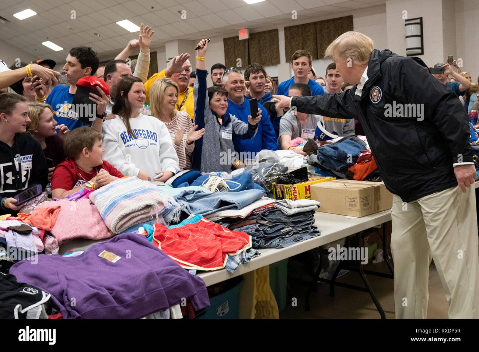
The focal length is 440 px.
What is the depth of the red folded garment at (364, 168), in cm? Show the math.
Endpoints: (352, 176), (376, 165)
Physical size: about 17.4 cm
Size in the image = sqrt((376 - 352)^2 + (176 - 165)^2) = 26 px
Distance from the camera = focal length * physical size / size in the image = 440 * 17.4 / 26 = 294.5 cm
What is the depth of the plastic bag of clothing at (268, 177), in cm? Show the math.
Endpoints: (243, 168), (270, 192)
Physical size: about 24.1 cm
Size in the image = sqrt((270 - 243)^2 + (192 - 168)^2) = 36 px
Distance from the camera = focal length * physical size / size in the image = 440 * 24.1 / 36 = 294.6 cm
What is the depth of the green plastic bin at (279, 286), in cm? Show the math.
Endpoints: (280, 260), (279, 312)
Physical size: about 35.0 cm
Size in the image = sqrt((280 - 279)^2 + (312 - 260)^2) = 52 px
Distance from the camera = focal length * physical size / size in the image = 440 * 35.0 / 52 = 296.2 cm
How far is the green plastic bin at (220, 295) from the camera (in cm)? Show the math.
Endpoints: (197, 317), (238, 317)
Physical size: about 22.2 cm
Size in the image = 238 - 197 = 41 px
Distance from the camera = focal length * physical size / size in the image = 440 * 22.2 / 41 = 238.2 cm
